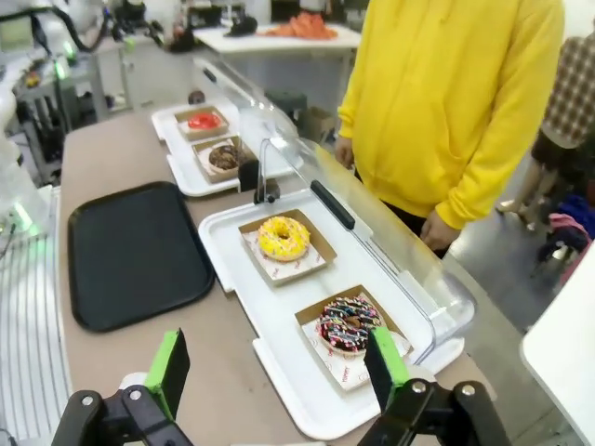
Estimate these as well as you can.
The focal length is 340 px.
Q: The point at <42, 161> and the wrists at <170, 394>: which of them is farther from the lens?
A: point at <42, 161>
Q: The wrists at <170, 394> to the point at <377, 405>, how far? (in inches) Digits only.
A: 15.0
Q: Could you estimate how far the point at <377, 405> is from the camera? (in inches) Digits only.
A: 15.7
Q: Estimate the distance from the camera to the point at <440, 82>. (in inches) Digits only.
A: 21.8
